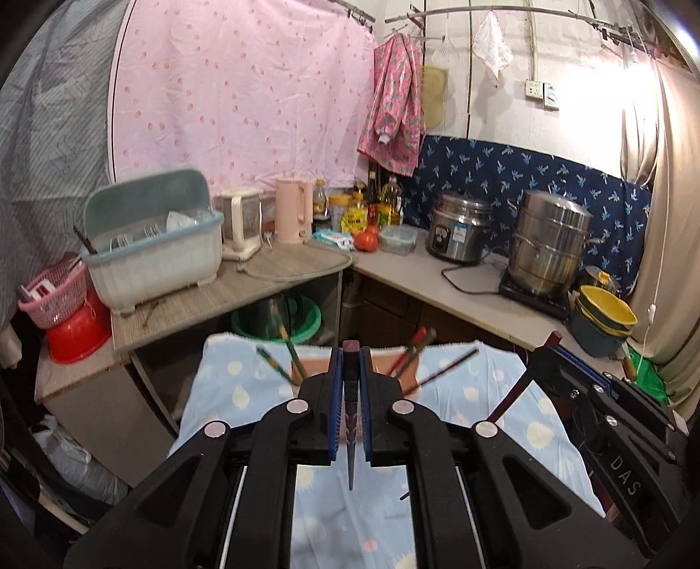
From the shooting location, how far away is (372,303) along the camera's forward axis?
3.627ft

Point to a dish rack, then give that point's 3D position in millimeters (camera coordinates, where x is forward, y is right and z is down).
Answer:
[153,250], at (503, -460, -80)

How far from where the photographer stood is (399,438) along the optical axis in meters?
0.067

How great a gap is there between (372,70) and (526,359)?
1443mm

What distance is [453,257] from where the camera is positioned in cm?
100.6

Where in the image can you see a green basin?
(312,319)

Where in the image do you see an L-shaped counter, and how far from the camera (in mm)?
[438, 280], 880 mm

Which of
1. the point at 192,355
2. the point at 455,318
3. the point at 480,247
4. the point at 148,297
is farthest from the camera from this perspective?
the point at 480,247

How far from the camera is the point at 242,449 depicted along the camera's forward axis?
6.4 centimetres

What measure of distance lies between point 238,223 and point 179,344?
0.546 m

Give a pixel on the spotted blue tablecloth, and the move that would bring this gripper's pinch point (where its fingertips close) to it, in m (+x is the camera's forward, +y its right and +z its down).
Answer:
(228, 394), offset (0.300, -0.226, 0.168)

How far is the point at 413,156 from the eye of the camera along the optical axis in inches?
47.54

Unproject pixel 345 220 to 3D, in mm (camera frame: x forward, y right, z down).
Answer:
(1133, -21, -274)

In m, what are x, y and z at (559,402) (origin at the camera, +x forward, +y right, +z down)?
(0.649, 0.715, 0.404)

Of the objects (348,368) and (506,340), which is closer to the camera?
(348,368)

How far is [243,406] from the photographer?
1.380 ft

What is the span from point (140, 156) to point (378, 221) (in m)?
1.025

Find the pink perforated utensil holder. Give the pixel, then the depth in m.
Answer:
[381,355], 0.385 m

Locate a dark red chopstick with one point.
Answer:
(351, 420)

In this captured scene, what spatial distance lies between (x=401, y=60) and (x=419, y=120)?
0.339m

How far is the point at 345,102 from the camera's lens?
108.6cm

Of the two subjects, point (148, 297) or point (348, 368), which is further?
point (148, 297)

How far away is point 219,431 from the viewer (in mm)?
63
